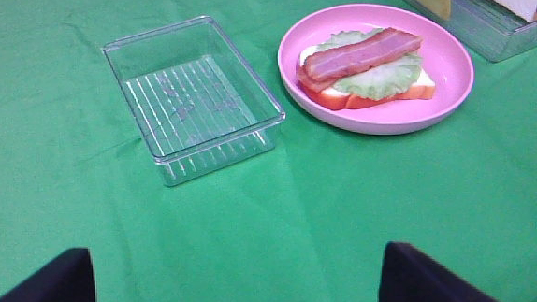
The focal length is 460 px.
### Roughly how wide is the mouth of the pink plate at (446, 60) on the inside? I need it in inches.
7.9

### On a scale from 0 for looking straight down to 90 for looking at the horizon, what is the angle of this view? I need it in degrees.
41

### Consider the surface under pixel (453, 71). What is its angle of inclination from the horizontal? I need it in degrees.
45

